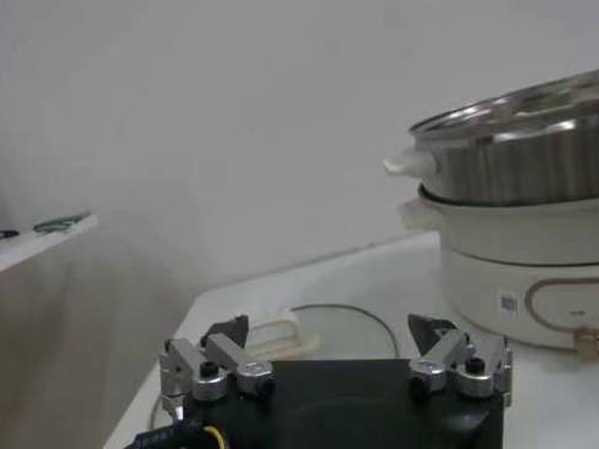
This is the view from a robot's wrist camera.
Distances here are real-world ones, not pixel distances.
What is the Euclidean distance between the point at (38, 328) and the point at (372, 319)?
The segment joining the point at (38, 328) and the point at (372, 319) has a length of 71.7 centimetres.

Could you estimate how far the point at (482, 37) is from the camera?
The point at (482, 37) has a depth from the camera of 66.3 centimetres.

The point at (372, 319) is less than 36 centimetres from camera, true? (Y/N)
N

